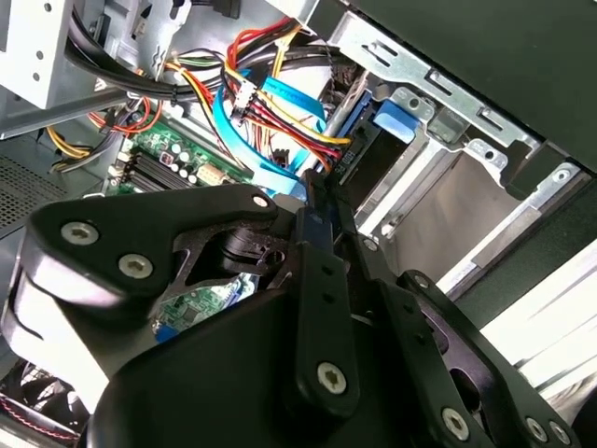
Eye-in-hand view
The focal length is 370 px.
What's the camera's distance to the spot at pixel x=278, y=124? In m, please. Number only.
0.156

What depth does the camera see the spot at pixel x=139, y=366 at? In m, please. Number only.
0.060

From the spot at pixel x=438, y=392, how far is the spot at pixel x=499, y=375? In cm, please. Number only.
3.0

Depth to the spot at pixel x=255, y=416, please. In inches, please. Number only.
2.4

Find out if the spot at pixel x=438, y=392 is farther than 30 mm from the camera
Yes.

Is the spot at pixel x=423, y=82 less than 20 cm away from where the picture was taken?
Yes.

